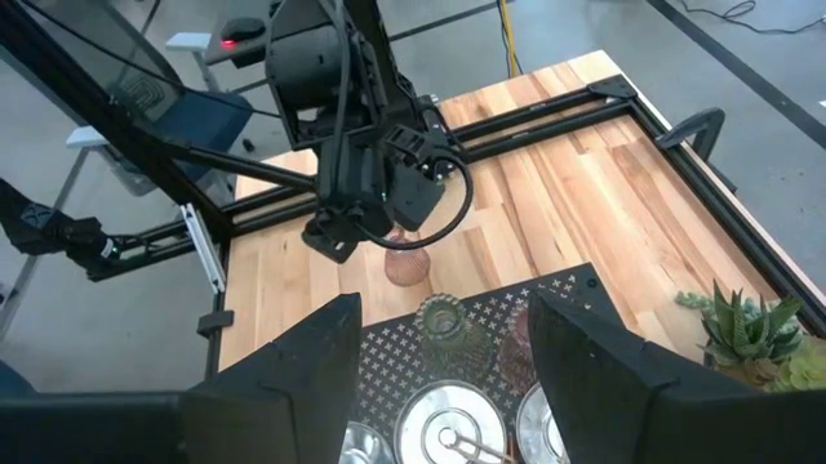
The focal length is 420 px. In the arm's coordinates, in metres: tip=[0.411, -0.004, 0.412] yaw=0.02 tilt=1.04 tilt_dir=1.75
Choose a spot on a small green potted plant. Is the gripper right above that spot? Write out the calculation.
Small green potted plant: at (755, 337)
Going straight down, the gripper lands at: (507, 451)
Error right in the picture ≈ 0.226 m
Error up in the picture ≈ 0.101 m
Picture right, in the arm's axes = (cos(yaw), sin(yaw)) = (cos(0.02), sin(0.02)) = (1.000, 0.020)
Picture up, in the arm's axes = (-sin(yaw), cos(yaw)) = (-0.020, 1.000)
Move = error right × picture right + error up × picture up = 0.226 × (1.000, 0.020) + 0.101 × (-0.020, 1.000) = (0.224, 0.106) m
New position = tip + move = (0.411, -0.004) + (0.224, 0.106) = (0.635, 0.102) m
Distance to move = √(0.224² + 0.106²) = 0.248 m
Lined up (within 0.02 m)? 0.248 ≥ 0.02, so no
